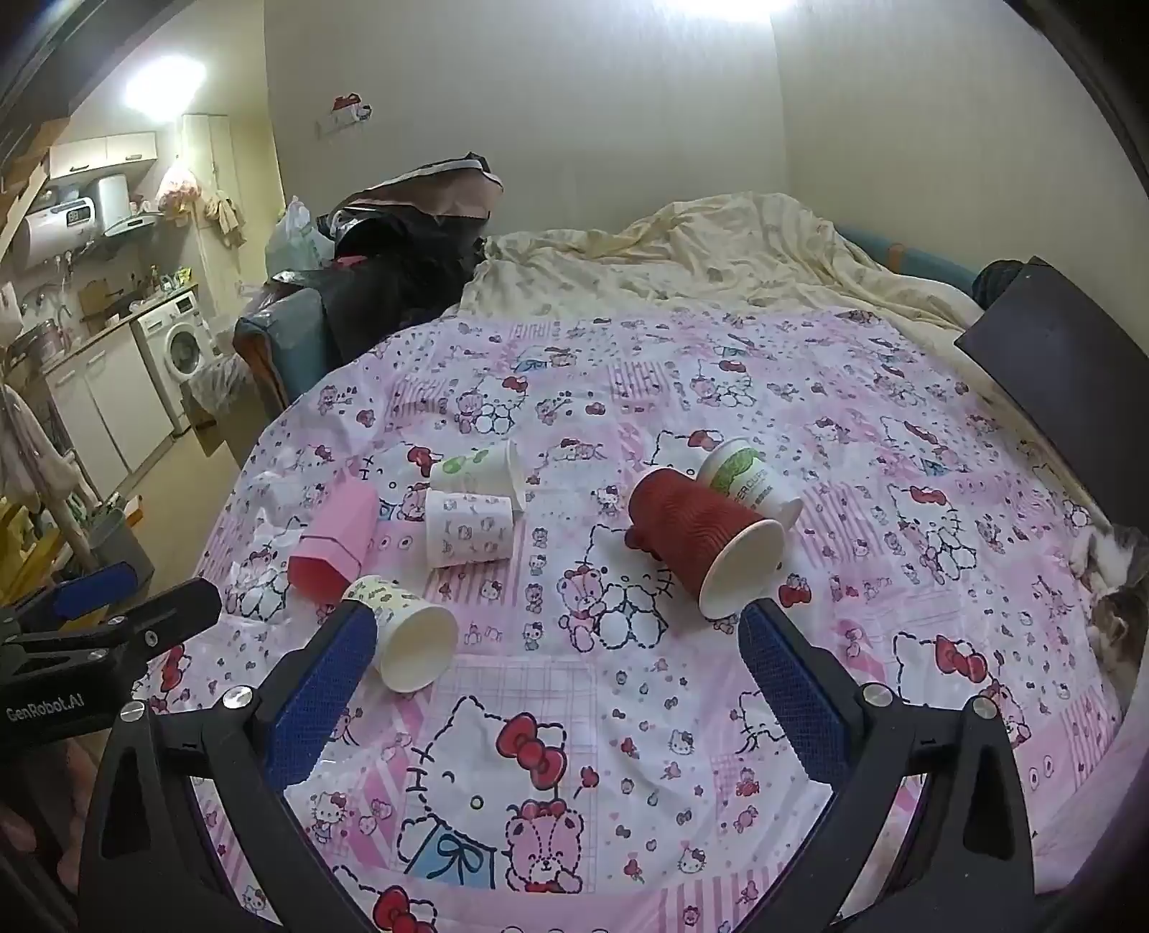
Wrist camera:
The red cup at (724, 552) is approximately 7 centimetres in width.
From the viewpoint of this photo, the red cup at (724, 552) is 28 centimetres away.
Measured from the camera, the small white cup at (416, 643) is 28 centimetres away.
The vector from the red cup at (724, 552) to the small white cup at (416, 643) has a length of 22 centimetres.
